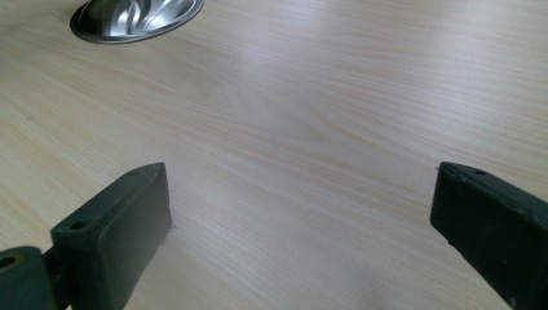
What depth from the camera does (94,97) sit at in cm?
22.7

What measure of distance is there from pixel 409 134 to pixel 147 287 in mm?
176

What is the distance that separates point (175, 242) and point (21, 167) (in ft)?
0.423

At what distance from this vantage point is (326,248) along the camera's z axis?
5.65 inches

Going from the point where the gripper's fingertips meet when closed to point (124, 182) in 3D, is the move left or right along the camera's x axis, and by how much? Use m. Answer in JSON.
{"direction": "left", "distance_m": 0.051}

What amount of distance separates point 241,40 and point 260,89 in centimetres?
7.6

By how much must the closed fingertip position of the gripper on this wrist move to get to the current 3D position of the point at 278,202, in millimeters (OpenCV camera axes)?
(-6, 21, 48)

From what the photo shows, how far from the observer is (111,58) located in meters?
0.260

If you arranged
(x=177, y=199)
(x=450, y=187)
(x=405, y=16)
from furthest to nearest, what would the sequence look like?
1. (x=405, y=16)
2. (x=177, y=199)
3. (x=450, y=187)

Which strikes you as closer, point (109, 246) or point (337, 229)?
point (109, 246)

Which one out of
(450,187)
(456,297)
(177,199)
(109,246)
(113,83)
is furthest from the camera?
(113,83)

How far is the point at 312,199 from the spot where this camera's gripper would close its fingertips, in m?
0.053

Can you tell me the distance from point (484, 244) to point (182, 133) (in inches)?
6.92

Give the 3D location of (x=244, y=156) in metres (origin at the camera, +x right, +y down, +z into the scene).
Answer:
(-0.018, 0.001, 0.181)

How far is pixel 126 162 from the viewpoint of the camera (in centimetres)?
18.5

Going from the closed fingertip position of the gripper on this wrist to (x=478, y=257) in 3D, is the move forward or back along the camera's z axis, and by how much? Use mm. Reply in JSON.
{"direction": "back", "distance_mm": 36}

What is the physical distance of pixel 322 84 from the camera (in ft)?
0.721

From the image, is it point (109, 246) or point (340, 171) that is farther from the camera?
point (340, 171)

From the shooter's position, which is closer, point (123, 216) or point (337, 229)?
point (123, 216)

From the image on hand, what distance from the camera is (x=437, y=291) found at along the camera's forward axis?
0.128 meters

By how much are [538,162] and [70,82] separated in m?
0.349

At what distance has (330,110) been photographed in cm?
20.2

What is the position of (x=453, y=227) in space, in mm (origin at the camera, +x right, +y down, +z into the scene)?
(55, 22, 85)

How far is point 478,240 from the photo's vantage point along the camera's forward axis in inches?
2.99

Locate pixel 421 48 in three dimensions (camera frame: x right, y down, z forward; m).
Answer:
(0.128, -0.092, 0.241)

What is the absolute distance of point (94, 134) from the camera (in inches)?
7.94

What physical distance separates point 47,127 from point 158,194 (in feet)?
0.610
